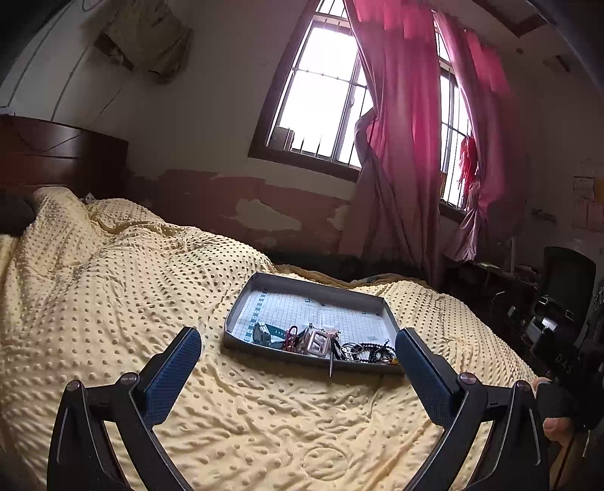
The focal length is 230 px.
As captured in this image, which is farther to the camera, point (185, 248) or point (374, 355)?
point (185, 248)

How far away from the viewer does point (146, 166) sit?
118.4 centimetres

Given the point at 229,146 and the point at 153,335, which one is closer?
the point at 153,335

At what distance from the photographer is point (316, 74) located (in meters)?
1.167

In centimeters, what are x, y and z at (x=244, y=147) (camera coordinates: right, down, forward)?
(-31.1, -66.4, 119.8)

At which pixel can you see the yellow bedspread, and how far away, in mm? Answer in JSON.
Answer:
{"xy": [113, 302], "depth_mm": 299}

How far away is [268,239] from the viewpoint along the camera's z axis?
1.327 metres

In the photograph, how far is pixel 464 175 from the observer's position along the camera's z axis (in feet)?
4.157

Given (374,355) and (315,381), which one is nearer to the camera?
(315,381)

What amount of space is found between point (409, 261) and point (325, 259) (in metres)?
0.502

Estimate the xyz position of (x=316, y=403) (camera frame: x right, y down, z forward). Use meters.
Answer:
(0.027, 0.201, 0.291)

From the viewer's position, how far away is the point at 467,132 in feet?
3.923

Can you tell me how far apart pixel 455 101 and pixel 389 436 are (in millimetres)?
2053

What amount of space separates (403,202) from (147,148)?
1.634 meters

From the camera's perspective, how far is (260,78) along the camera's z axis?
42.77 inches

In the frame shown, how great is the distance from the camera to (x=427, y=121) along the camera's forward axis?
3.339 feet

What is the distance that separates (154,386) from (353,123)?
5.188ft

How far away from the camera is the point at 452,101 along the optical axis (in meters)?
1.151

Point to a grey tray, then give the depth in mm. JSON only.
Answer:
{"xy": [241, 302], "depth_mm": 486}
